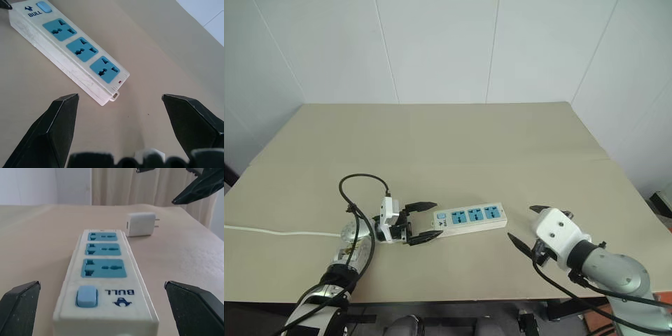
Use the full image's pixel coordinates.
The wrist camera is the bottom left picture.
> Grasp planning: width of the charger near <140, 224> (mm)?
~48 mm
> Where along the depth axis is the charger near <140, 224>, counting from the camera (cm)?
~31.7 cm
